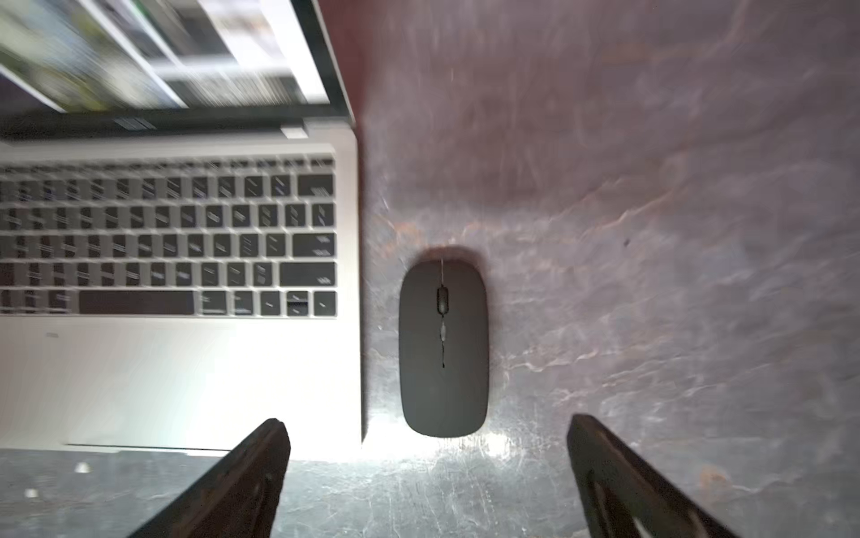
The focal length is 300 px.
The black mouse @ (443, 294): how far in front of the fingers, along the direction the hand points? Reply in plain English.

Approximately 10.4 cm.

Which direction and how far sideways to align the fingertips with the black mouse @ (443, 294)? Reply in plain English.

For the black mouse @ (443, 294): 1.0 cm to the right.

